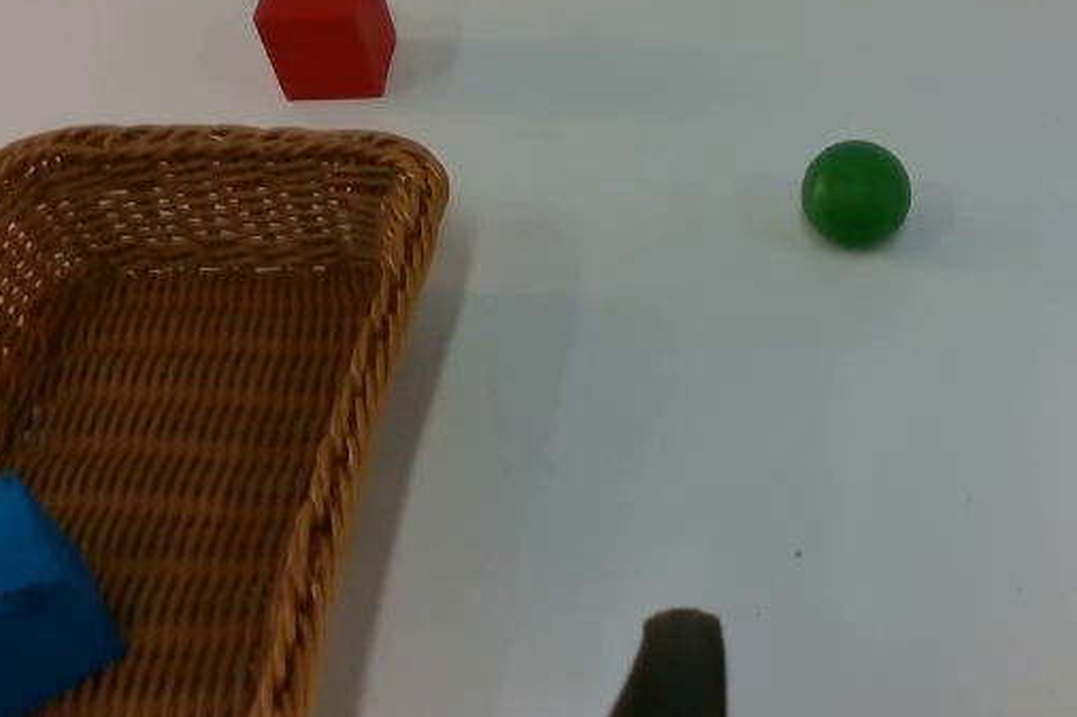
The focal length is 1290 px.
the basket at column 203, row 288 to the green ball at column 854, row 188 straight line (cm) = 27
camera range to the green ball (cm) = 51
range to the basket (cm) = 53
